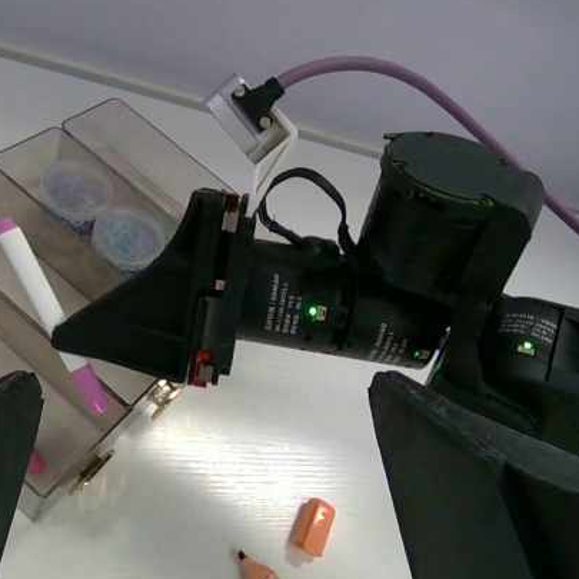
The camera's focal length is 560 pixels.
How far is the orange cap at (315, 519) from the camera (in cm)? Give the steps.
Actual size ≈ 4.1 cm
Opposite edges: (306, 552), (321, 500)
Size in the image = √((321 − 306)² + (552 − 500)²) = 54 px
Depth = focal length × actual size ÷ size in the image = 560 × 4.1 ÷ 54 = 42.5 cm
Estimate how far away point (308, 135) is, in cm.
74.4
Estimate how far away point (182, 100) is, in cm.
68.6
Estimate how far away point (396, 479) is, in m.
0.131
